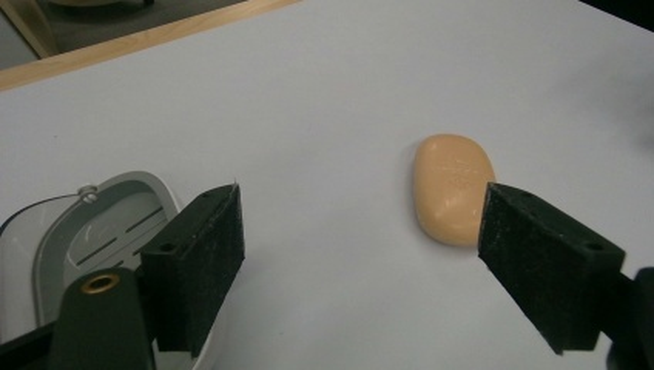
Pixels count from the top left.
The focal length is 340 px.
Input: Let me know whether the grey soap dish at (93, 232) is farther from the camera than 400 millimetres. Reply YES or NO. Not visible? Then just say 'n/a'.
Output: NO
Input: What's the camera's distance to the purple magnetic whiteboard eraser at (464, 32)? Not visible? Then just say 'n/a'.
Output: n/a
